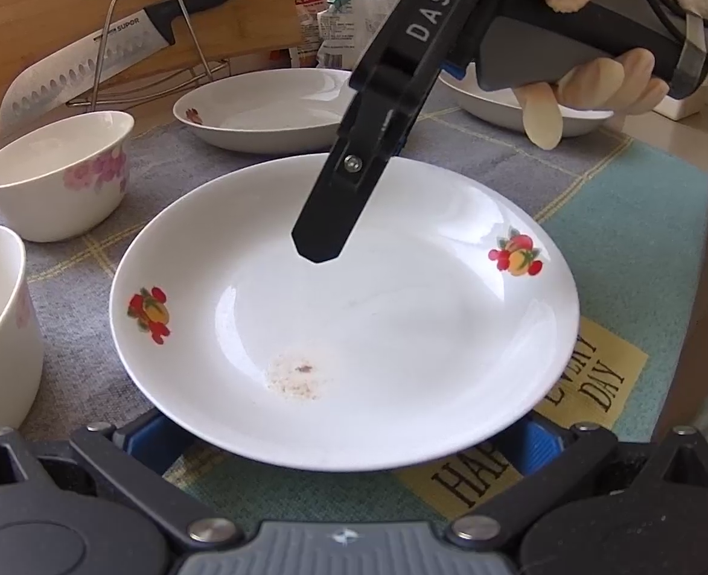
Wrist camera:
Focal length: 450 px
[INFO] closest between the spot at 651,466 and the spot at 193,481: spot at 651,466
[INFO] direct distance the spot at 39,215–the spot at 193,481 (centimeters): 17
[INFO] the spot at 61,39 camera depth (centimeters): 30
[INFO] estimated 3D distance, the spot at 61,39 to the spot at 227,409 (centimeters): 38
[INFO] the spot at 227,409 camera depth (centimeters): 14
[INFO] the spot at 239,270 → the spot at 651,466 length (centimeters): 17
